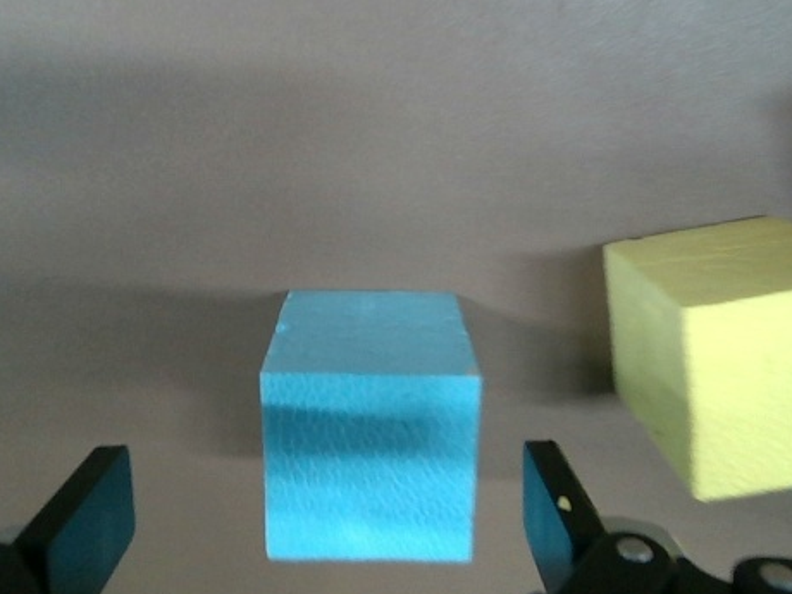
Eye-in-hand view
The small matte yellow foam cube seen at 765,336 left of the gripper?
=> No.
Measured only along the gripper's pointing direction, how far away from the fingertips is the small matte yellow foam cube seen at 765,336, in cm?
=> 1.4 cm.
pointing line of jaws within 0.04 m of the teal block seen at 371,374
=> Yes.
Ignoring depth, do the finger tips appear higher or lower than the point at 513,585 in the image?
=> Higher.
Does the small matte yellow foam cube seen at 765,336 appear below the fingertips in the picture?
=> No.
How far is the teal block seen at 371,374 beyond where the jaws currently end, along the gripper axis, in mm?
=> 15 mm.
